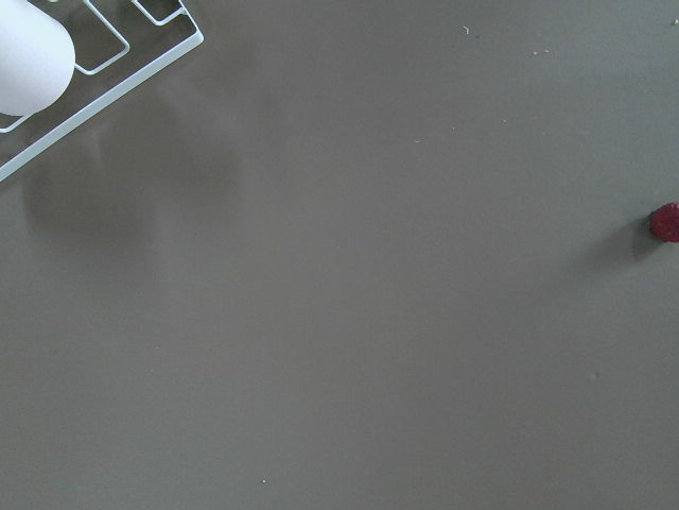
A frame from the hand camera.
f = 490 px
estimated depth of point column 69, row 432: 15.9 inches
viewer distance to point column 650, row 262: 15.6 inches
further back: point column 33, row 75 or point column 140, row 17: point column 140, row 17
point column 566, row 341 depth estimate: 15.5 inches
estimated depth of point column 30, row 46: 12.3 inches
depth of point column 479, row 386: 15.5 inches
